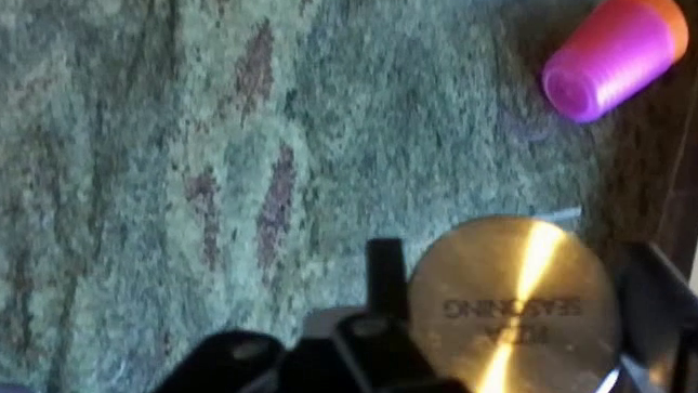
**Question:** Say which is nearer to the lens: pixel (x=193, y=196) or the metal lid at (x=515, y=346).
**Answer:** The metal lid at (x=515, y=346)

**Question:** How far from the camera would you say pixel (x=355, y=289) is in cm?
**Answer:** 53.3 cm

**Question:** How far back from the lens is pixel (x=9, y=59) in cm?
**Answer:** 45.5 cm

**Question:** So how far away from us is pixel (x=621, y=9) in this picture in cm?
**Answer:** 61.2 cm

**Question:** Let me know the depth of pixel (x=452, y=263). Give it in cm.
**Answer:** 15.5 cm

